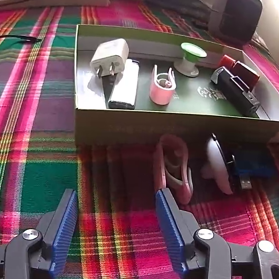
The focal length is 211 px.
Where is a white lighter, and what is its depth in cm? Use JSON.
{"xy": [124, 83], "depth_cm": 19.1}
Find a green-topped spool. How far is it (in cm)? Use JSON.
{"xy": [191, 59], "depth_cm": 22.7}
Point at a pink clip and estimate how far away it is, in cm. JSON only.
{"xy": [171, 168], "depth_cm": 13.8}
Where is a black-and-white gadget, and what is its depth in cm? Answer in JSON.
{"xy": [216, 168], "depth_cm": 12.8}
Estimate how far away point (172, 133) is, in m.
0.152
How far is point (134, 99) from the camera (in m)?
0.177
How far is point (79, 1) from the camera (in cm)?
36.7
